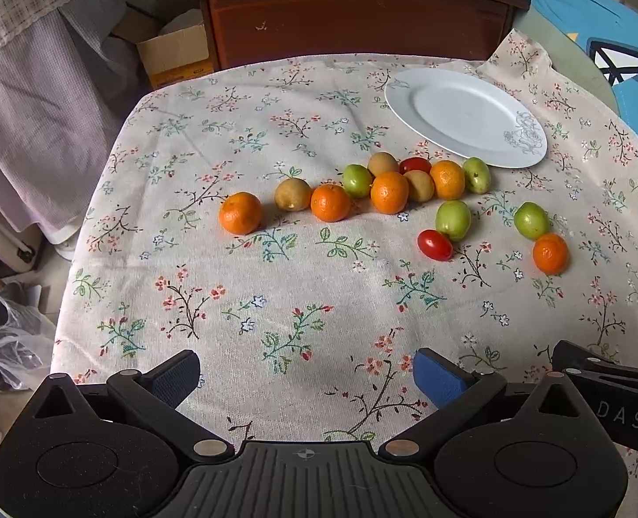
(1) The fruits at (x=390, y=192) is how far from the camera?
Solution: Looking through the camera, the fruits at (x=390, y=192) is about 23.5 cm away.
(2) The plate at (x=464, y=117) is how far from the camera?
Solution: Looking through the camera, the plate at (x=464, y=117) is about 33.3 cm away.
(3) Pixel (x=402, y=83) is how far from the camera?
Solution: Looking through the camera, pixel (x=402, y=83) is about 35.5 cm away.
